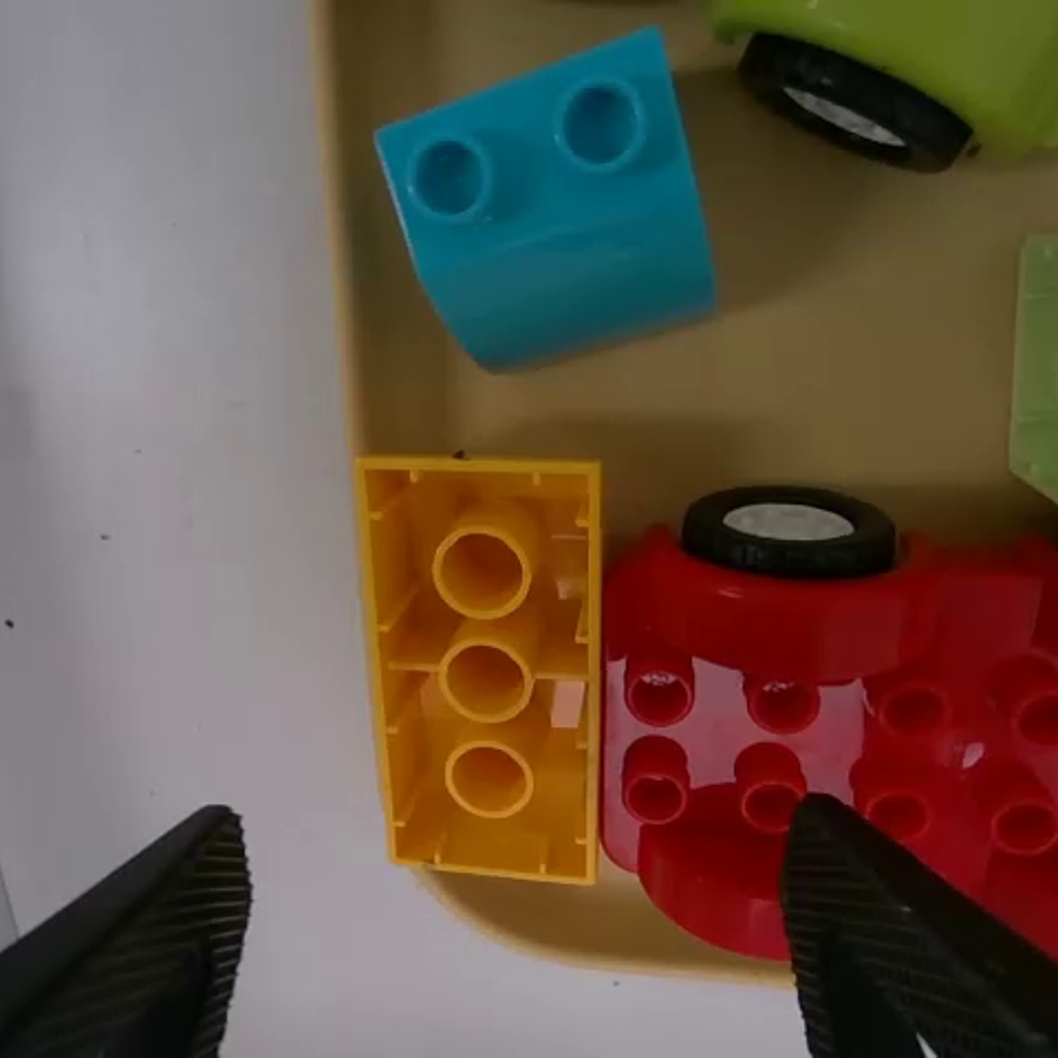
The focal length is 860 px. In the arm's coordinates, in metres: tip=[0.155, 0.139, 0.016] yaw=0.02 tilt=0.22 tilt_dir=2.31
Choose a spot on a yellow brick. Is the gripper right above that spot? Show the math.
Yellow brick: at (490, 739)
Spot straight below the gripper: (549, 707)
Offset right in the picture ≈ -0.008 m
Offset up in the picture ≈ -0.003 m
Picture right, in the arm's axes = (cos(yaw), sin(yaw)) = (cos(0.02), sin(0.02)) = (1.000, 0.020)
Picture up, in the arm's axes = (-sin(yaw), cos(yaw)) = (-0.020, 1.000)
Move = offset right · picture right + offset up · picture up = -0.008 · (1.000, 0.020) + (-0.003) · (-0.020, 1.000) = (-0.008, -0.003) m
New position = tip + move = (0.155, 0.139) + (-0.008, -0.003) = (0.147, 0.136) m
Distance to move = √((-0.008)² + (-0.003)²) = 0.009 m
Lined up (within 0.02 m)? 0.009 < 0.02, so yes
